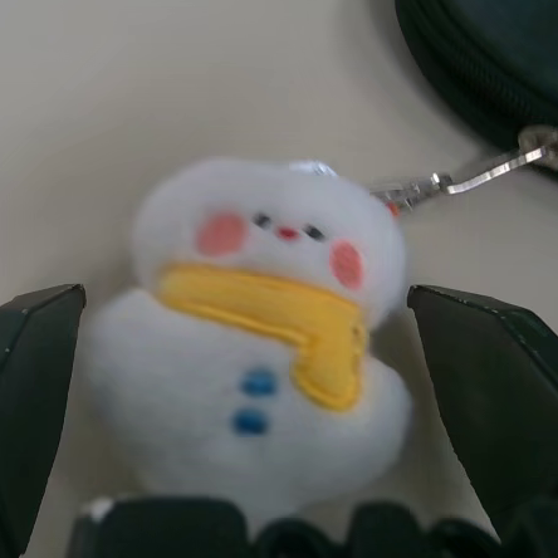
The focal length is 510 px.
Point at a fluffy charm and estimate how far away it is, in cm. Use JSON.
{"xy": [238, 382], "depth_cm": 8.4}
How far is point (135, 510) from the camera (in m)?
0.05
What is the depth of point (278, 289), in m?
0.09
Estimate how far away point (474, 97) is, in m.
0.13
